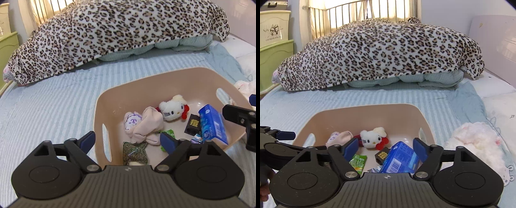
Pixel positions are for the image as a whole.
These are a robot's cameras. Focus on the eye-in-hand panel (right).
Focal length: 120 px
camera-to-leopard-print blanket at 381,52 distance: 526 millimetres
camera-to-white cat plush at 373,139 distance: 316 millimetres
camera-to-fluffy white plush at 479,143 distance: 186 millimetres
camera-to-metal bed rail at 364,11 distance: 1337 millimetres
